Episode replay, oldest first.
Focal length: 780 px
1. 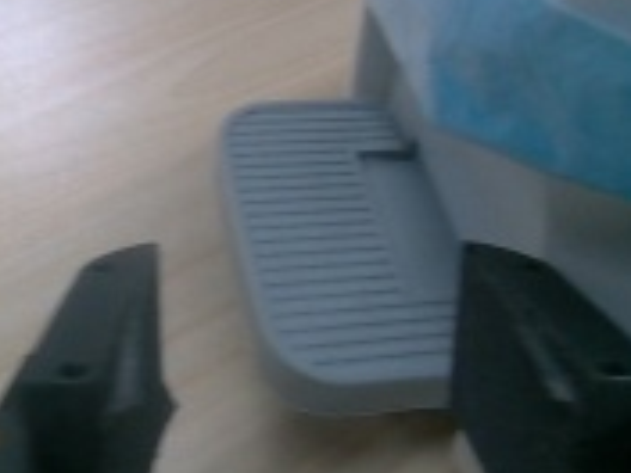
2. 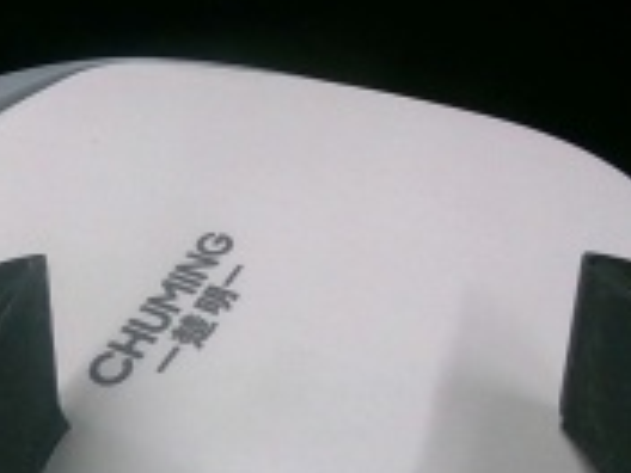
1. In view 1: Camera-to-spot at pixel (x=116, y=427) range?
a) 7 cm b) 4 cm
a
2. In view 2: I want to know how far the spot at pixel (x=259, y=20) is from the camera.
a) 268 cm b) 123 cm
b
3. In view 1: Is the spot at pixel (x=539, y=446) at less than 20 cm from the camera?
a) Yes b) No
a
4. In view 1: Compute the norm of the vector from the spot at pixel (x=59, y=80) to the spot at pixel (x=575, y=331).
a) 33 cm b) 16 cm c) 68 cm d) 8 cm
b
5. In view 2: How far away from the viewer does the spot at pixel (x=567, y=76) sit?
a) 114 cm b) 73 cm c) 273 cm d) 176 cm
a
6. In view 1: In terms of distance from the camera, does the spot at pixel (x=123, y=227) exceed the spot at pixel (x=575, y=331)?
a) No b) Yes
b
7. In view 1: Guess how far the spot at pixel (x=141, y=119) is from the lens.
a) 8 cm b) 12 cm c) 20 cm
c
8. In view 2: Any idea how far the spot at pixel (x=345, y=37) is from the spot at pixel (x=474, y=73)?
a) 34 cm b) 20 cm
b
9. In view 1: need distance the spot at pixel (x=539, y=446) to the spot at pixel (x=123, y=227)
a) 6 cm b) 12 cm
b
